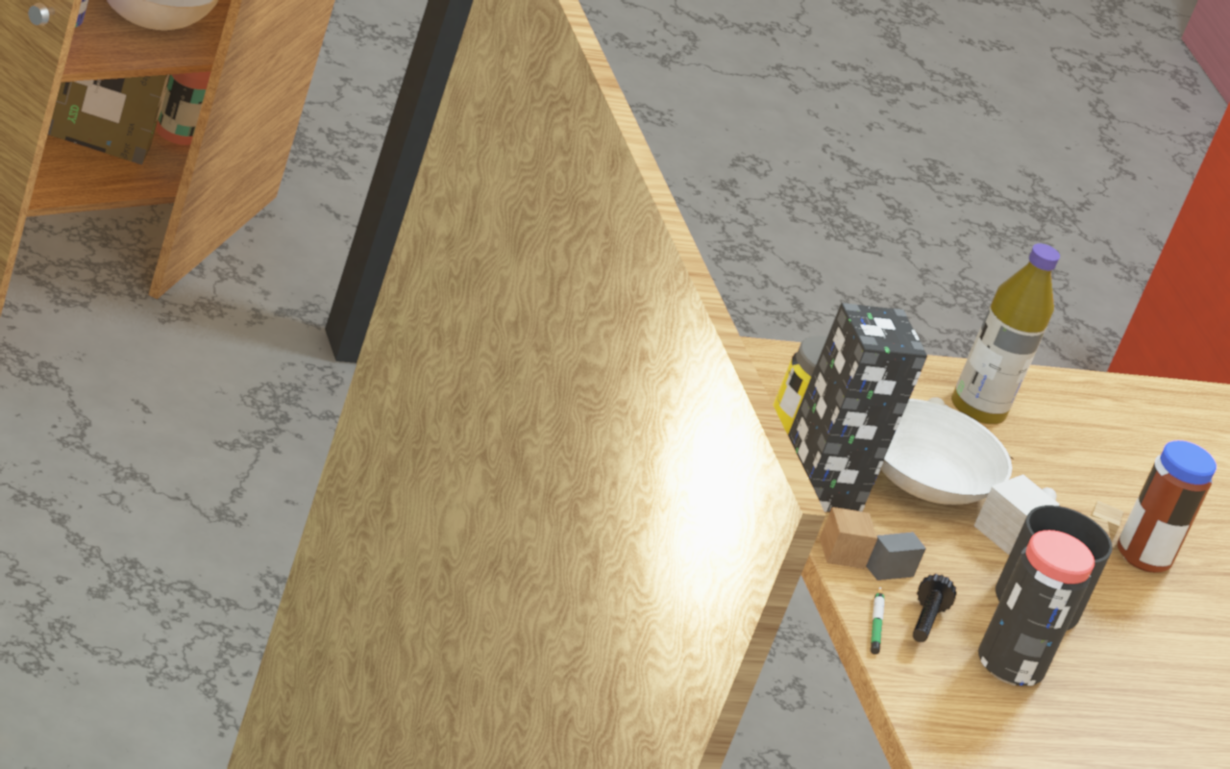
the box seen at x=855, y=402 z distance from camera: 3.7 m.
the cube seen at x=848, y=537 ↔ the point at x=327, y=575 distance: 0.6 m.
the pen seen at x=877, y=622–the point at x=842, y=682 distance: 1.3 m.
viewer distance to the cube seen at x=848, y=537: 3.7 m.
the point at x=567, y=320 → the jar seen at x=1167, y=507 length: 0.8 m.
the point at x=1072, y=566 distance from viewpoint: 3.6 m.
true distance the box seen at x=855, y=402 to the point at x=1072, y=566: 0.3 m.
